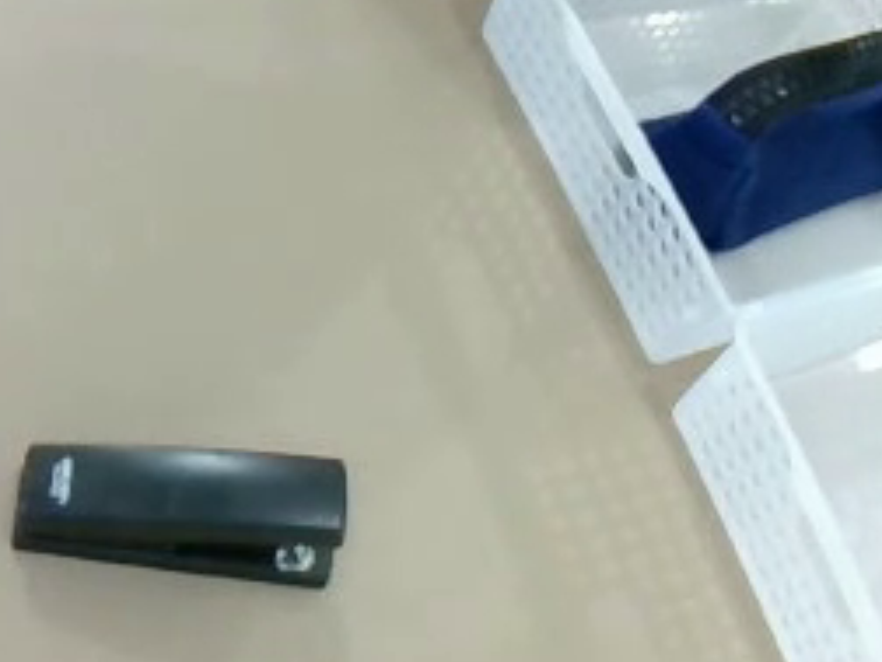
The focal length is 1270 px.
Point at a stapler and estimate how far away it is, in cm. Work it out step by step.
Position in the image: (180, 513)
Endpoints: (18, 493), (346, 526)
Apparent span = √((346 − 18)² + (526 − 493)²) = 330 px
Real span ≈ 11.3 cm
Depth = focal length × real span / apparent span = 1270 × 11.3 / 330 = 43.5 cm
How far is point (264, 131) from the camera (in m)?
0.558
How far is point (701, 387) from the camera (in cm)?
52.1
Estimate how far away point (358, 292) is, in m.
0.537
